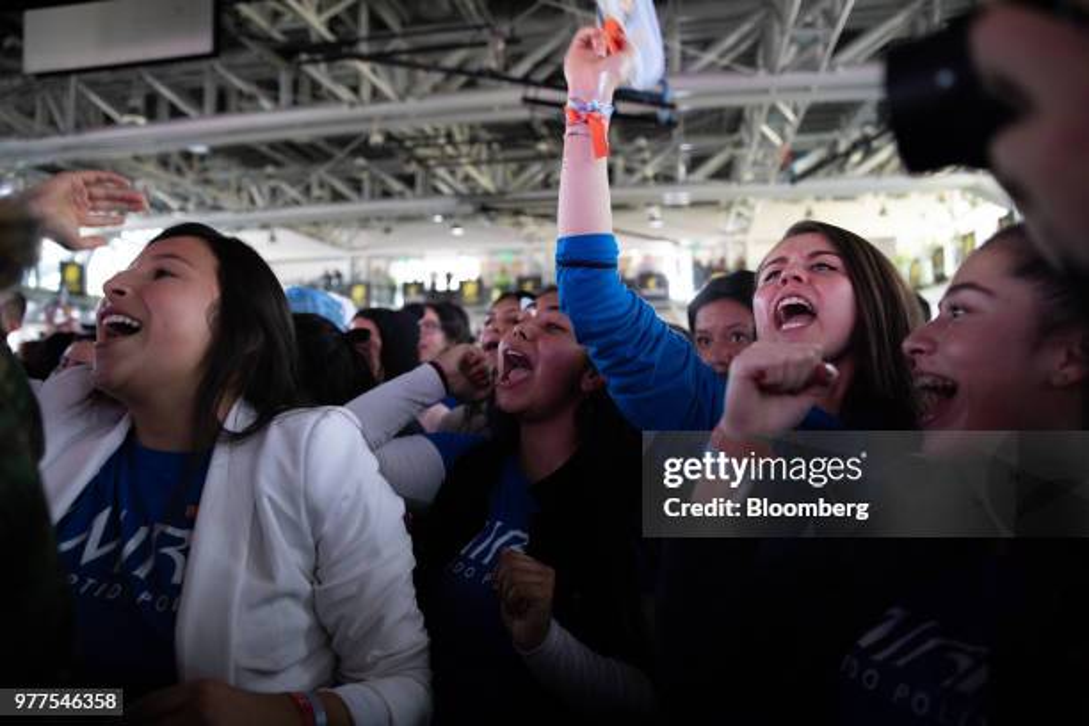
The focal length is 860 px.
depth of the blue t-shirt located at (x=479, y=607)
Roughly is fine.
119 cm, roughly.
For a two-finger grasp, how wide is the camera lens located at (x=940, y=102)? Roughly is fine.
8 cm or so.
